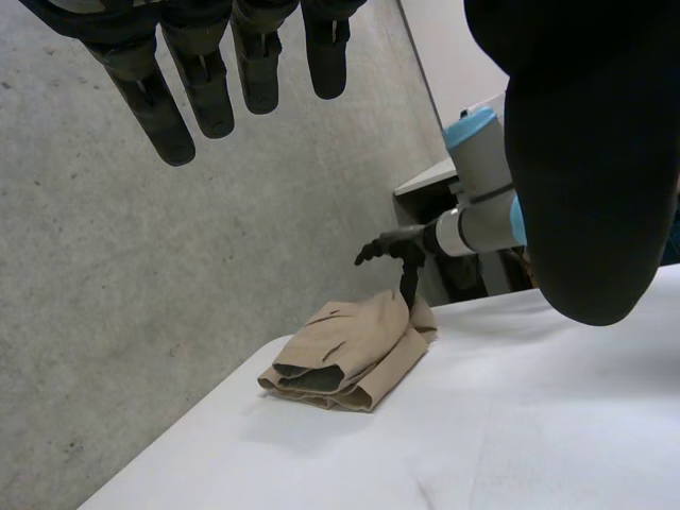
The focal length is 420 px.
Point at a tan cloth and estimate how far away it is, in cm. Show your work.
Location: (355, 350)
Edges: (305, 402), (402, 300)
Apparent span = √((402 − 305)² + (402 − 300)²) = 141 px
True span ≈ 20.3 cm
Distance = focal length × true span / apparent span = 420 × 20.3 / 141 = 60.5 cm
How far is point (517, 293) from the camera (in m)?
0.673
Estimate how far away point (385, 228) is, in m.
1.608
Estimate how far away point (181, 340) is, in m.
0.769
